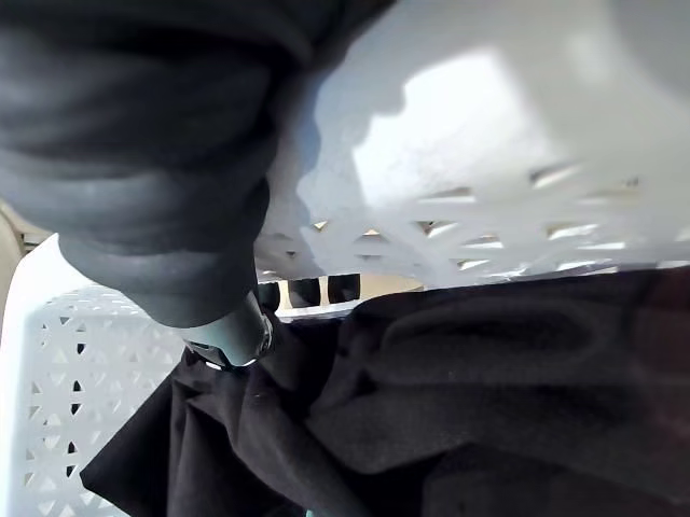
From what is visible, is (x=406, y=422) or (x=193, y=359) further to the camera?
(x=193, y=359)

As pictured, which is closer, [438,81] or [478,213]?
[438,81]

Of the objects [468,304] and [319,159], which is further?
[468,304]

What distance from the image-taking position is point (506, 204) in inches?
2.95

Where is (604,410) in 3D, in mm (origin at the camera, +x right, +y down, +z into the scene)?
(66, 34, 79)

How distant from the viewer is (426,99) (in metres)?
0.06

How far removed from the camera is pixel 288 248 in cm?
9.1

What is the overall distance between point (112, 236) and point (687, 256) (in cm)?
13.1

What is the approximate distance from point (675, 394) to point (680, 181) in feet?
0.16

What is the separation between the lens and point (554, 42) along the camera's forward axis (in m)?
0.05

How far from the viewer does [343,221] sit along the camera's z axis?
3.19 inches

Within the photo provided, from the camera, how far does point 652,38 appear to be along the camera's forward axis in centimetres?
4.4

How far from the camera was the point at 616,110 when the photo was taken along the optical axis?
0.182ft

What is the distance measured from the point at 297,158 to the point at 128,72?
1.34 inches

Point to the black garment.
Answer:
[484, 377]

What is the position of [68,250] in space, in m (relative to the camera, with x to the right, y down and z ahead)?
(-0.050, -0.004, 0.061)

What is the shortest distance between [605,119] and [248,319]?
3.45 inches

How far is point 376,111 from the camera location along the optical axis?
6.0 cm
